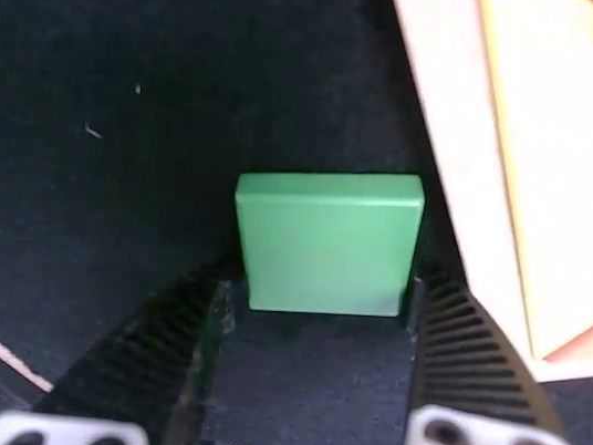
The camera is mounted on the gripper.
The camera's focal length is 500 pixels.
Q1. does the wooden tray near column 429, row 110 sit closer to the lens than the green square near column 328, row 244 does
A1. yes

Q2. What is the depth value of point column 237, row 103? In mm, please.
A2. 91

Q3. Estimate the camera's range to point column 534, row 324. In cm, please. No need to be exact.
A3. 12

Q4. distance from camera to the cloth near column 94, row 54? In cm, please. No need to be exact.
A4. 9

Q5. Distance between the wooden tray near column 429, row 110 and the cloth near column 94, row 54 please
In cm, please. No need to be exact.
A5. 6

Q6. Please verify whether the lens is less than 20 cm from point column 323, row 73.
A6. yes

